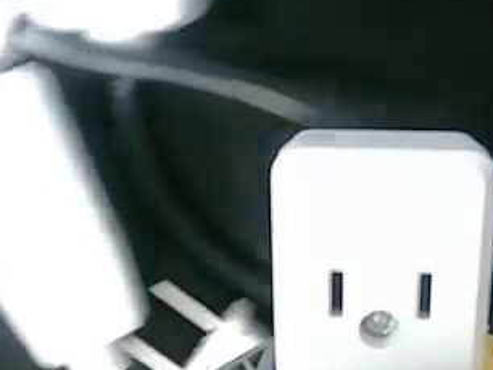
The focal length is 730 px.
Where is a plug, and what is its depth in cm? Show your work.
Pixel: (384, 214)
Opposite edges: (274, 318), (487, 318)
Size in the image = 487 - 274 = 213 px
Real size ≈ 3.0 cm
Depth = focal length × real size / size in the image = 730 × 3.0 / 213 = 10.3 cm
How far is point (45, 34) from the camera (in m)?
0.126
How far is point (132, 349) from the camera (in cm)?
15.3
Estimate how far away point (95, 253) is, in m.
0.131
